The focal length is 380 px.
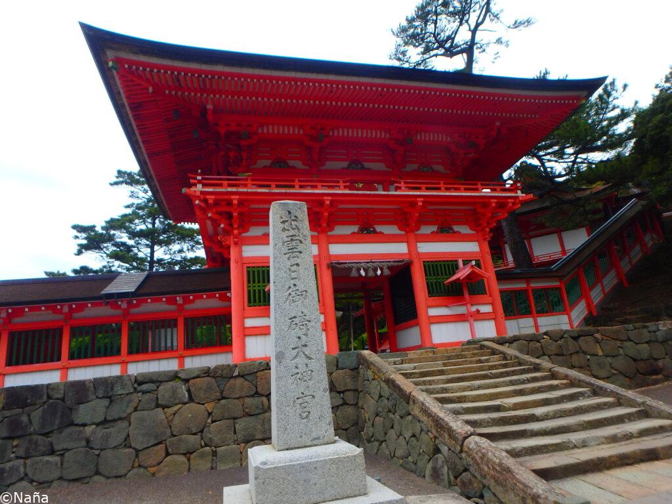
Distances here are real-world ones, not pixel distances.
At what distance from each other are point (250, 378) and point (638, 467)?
5924mm

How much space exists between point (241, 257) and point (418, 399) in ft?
19.1

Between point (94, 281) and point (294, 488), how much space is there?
10.2 metres

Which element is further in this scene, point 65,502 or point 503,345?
point 503,345

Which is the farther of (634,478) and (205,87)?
(205,87)

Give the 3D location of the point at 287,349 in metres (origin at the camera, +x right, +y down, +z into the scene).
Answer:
(-0.50, 1.02, 3.97)

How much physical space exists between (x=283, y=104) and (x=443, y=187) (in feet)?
16.4

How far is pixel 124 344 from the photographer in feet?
33.3

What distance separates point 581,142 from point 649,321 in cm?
867

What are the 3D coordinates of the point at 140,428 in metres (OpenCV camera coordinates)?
(-3.41, 3.08, 6.64)

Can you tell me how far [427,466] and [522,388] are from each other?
2.29 m

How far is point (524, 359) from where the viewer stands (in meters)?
7.56

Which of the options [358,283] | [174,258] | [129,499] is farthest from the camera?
[174,258]

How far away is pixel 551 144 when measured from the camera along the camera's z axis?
17.9m

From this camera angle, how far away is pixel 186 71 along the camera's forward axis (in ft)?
28.6

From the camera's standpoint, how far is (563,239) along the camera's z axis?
69.0 ft

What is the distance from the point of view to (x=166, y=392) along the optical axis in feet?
22.7

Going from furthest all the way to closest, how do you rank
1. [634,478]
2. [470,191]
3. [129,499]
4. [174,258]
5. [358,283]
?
[174,258], [358,283], [470,191], [129,499], [634,478]

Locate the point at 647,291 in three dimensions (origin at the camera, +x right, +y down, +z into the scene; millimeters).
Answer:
(11498, 1466, 14031)

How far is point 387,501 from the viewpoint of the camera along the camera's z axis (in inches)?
126

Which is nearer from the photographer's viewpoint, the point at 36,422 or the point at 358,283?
the point at 36,422

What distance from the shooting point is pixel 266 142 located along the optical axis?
1119cm

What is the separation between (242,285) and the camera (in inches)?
369
